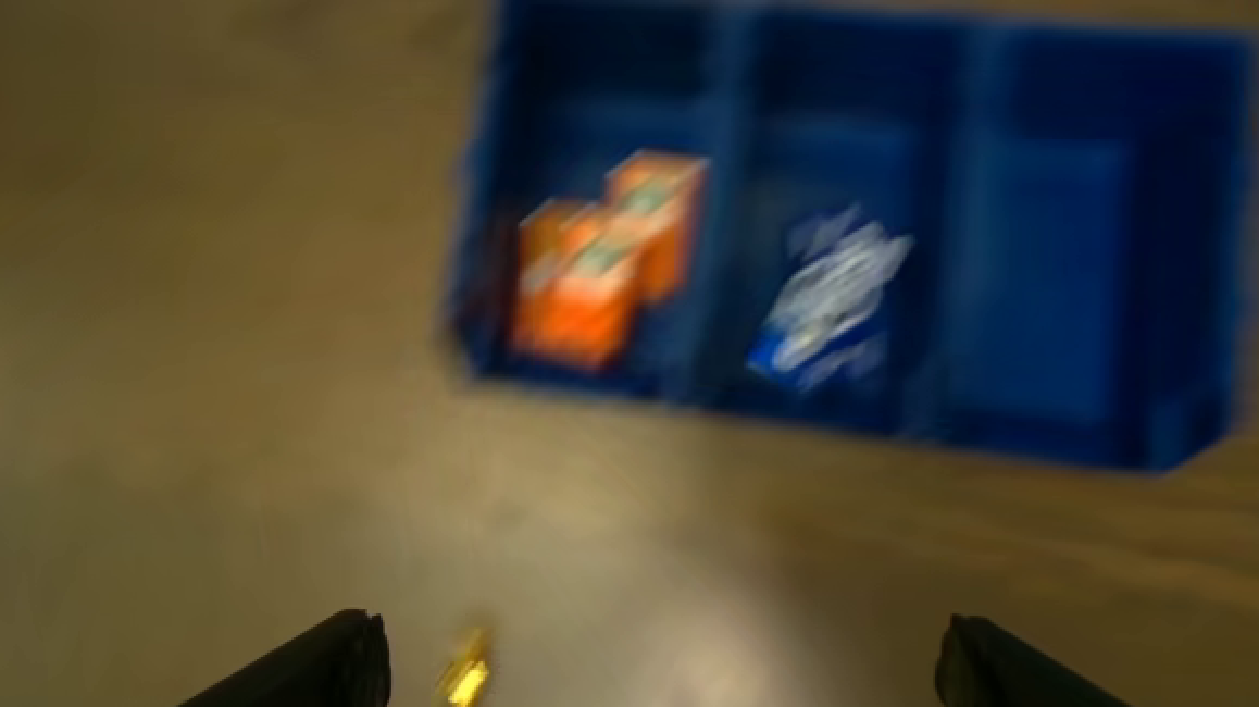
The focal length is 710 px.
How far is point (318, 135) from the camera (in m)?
0.34
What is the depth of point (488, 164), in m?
0.29
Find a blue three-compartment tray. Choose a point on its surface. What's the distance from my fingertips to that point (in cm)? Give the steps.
Where the fingertips would meet: at (677, 610), depth: about 9.8 cm
Blue three-compartment tray: at (1033, 142), depth: about 31.3 cm
Forward = object depth - fingertip depth = 31.3 - 9.8 = 21.5 cm
Right of the fingertips: about 15.9 cm
Down from the fingertips: about -14.3 cm
Straight-line distance = sqrt(forward^2 + right^2 + down^2) = sqrt(21.5^2 + 15.9^2 + (-14.3)^2) = 30.3 cm
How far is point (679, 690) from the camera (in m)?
0.32
